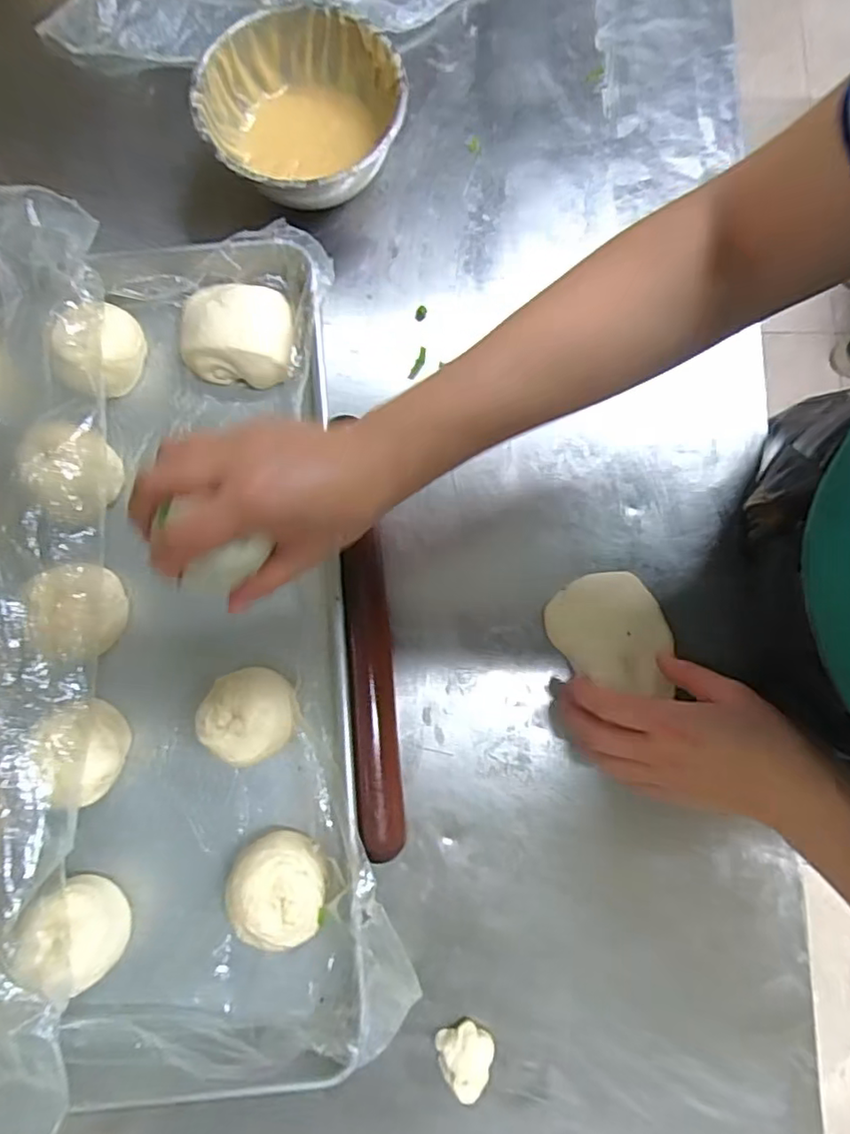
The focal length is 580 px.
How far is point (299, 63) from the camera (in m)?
0.461
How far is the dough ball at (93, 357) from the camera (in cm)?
45.8
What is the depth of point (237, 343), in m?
0.461
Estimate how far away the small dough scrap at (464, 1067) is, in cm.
40.4
